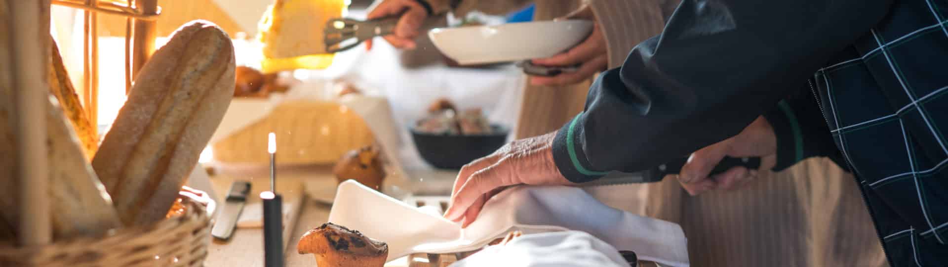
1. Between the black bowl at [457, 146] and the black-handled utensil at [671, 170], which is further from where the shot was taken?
black bowl
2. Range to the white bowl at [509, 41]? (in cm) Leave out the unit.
117.0
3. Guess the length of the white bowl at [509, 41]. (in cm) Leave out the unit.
21.0
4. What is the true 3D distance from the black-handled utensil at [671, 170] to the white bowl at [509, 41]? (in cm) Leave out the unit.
26.9
